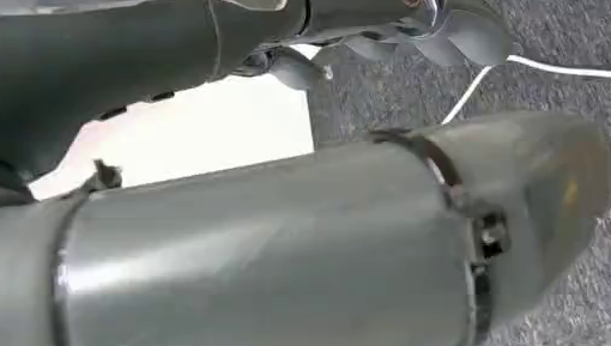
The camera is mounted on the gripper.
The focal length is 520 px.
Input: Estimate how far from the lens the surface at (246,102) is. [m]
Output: Approximately 1.234 meters.
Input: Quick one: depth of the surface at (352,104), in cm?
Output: Approximately 112.5 centimeters.
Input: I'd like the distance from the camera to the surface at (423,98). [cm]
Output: Approximately 92.4 centimeters.
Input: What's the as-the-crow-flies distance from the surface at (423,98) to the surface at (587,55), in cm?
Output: Approximately 31.9 centimeters.
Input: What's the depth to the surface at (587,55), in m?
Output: Approximately 0.650 meters.
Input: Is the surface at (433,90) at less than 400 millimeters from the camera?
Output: No.
